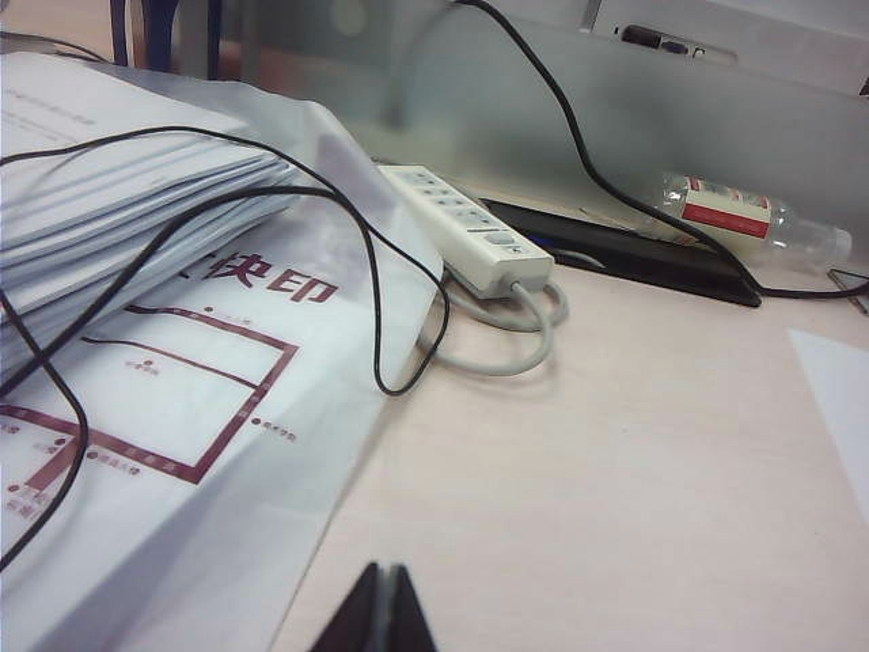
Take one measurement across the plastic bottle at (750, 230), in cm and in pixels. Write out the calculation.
Actual span ≈ 6.0 cm
Endpoints: (742, 257), (763, 195)
Span in the image = √((763 − 742)² + (257 − 195)²) = 65 px
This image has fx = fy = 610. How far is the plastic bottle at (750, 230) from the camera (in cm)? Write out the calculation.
Distance from the camera = focal length × actual span / span in the image = 610 × 6.0 / 65 = 56.3 cm
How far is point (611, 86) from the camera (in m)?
0.592
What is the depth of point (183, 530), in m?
0.230
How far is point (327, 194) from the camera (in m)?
0.425
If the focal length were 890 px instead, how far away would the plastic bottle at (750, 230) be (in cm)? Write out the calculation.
Distance from the camera = focal length × actual span / span in the image = 890 × 6.0 / 65 = 82.2 cm
